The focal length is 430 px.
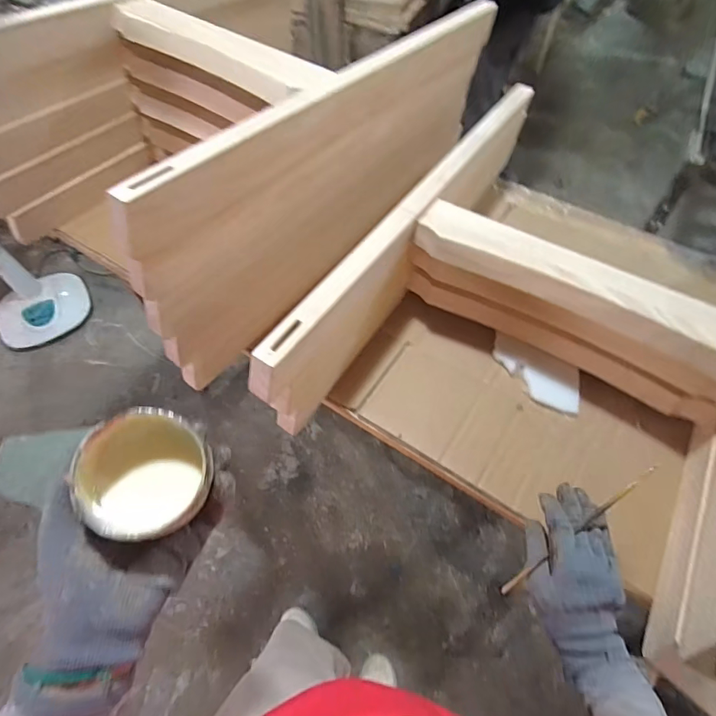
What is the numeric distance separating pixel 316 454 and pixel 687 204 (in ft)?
6.968

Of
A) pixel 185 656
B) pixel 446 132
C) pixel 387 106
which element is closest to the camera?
pixel 387 106

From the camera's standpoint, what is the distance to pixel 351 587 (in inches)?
47.99

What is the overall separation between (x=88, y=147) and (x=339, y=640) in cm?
128.2

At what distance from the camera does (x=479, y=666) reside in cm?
112.2

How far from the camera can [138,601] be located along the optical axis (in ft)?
0.887

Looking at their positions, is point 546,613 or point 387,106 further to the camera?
point 387,106

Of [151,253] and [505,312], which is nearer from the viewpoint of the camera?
[151,253]

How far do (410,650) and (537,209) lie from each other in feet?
3.695

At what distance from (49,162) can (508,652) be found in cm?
150.7

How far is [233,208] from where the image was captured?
20.36 inches

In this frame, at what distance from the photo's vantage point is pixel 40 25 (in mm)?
671

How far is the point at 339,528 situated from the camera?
1303mm

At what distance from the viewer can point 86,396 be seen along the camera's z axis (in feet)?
5.226

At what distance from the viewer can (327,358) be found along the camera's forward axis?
0.559 metres

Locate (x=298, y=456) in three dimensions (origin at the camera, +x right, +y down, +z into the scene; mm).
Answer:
(-197, 324, 1426)

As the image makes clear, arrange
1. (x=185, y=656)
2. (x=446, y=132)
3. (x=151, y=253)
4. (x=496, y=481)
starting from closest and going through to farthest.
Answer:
(x=151, y=253) < (x=496, y=481) < (x=446, y=132) < (x=185, y=656)

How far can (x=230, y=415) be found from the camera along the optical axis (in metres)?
1.444

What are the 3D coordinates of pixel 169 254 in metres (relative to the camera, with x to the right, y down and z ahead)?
(-0.209, -0.115, 0.479)

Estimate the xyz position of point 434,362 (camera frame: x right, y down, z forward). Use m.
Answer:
(0.118, 0.007, 0.669)

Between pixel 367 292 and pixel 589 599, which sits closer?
pixel 589 599

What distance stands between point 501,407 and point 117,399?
1457 millimetres

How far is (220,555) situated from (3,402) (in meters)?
0.986
